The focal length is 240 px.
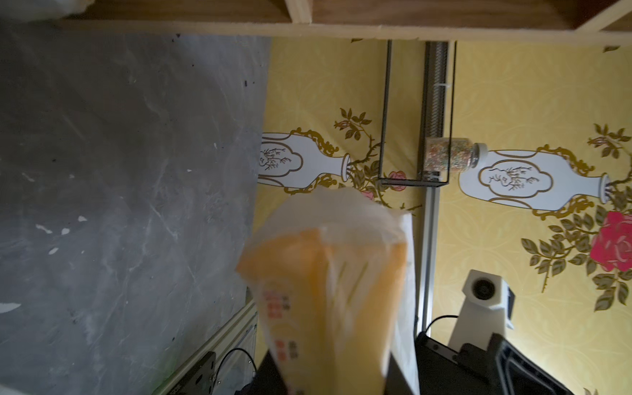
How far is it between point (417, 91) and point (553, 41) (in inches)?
19.10

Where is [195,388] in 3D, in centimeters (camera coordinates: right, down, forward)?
(-3.0, 4.5, 6.3)

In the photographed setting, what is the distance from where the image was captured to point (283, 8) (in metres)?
0.14

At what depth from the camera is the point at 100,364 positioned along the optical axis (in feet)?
0.71

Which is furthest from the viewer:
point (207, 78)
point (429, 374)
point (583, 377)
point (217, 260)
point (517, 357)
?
point (583, 377)

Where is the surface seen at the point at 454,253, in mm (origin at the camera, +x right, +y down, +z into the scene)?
(325, 123, 556)

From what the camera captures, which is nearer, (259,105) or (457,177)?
(259,105)

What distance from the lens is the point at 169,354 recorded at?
303 mm

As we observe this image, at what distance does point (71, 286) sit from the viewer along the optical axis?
0.619ft

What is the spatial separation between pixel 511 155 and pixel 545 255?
226 millimetres

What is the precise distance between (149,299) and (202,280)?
0.10m

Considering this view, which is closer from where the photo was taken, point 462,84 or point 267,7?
point 267,7

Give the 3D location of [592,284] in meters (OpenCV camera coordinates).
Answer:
(0.615, 0.181, 0.518)

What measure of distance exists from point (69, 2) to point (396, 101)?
575 millimetres

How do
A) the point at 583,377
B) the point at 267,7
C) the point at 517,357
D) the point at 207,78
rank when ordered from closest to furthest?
the point at 267,7 < the point at 517,357 < the point at 207,78 < the point at 583,377

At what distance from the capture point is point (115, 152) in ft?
0.70

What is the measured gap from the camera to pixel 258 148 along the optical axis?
533 millimetres

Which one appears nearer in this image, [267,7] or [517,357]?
[267,7]

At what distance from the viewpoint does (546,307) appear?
52.8cm

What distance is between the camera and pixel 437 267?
559mm

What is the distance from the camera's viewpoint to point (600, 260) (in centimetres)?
51.8

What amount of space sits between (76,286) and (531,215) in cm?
76.2

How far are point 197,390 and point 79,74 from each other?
0.23 m
